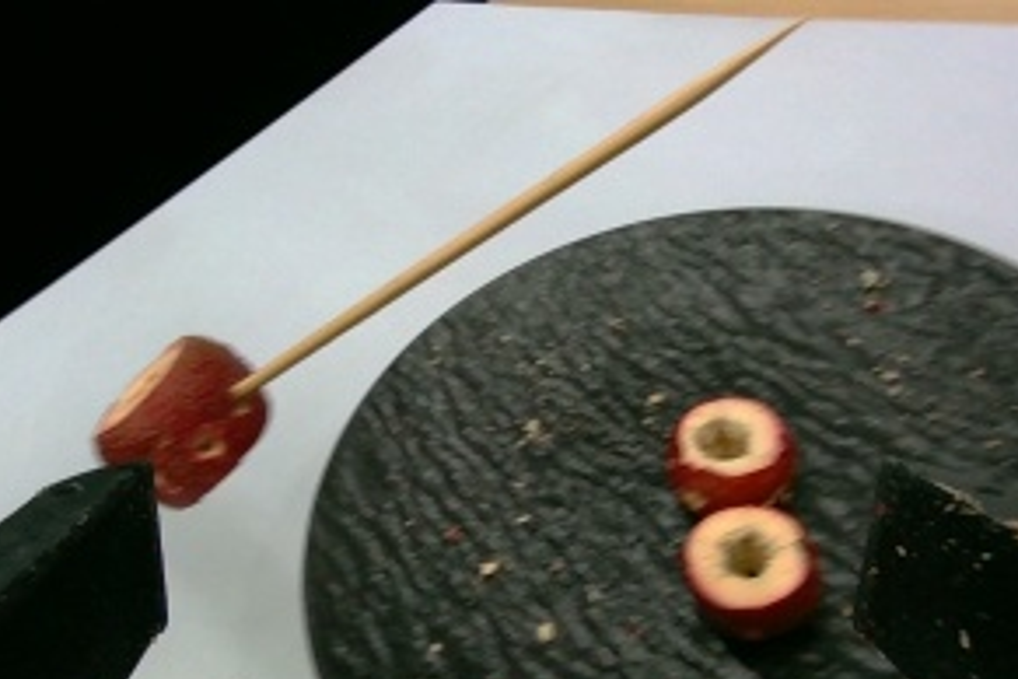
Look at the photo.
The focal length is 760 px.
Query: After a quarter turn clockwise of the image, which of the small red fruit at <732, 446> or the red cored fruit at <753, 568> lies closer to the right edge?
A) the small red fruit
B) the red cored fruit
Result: A
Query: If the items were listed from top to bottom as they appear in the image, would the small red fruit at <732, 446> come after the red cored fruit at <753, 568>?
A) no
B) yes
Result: A
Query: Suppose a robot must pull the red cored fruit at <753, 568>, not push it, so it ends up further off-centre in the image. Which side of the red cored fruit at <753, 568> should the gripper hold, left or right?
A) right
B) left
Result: A
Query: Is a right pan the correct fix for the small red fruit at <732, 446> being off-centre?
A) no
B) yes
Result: B
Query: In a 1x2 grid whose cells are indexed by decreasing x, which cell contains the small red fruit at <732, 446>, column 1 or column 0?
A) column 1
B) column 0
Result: B
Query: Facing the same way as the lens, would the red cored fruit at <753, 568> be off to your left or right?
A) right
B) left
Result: A
